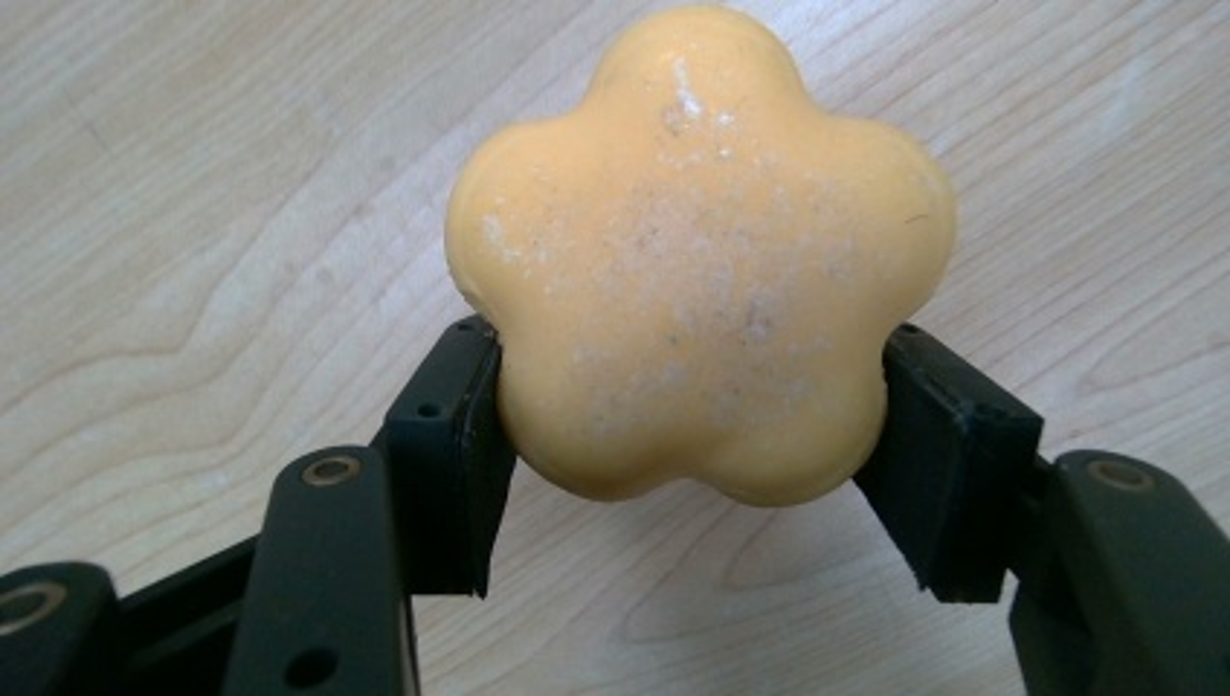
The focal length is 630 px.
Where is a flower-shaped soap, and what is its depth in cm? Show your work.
Position in the image: (697, 236)
Edges: (543, 475), (819, 109)
Span in the image = √((819 − 543)² + (475 − 109)²) = 458 px
Real span ≈ 5.8 cm
Distance from the camera = focal length × real span / span in the image = 630 × 5.8 / 458 = 8.0 cm
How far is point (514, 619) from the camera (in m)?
0.153
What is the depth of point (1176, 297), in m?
0.128
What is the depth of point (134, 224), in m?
0.147
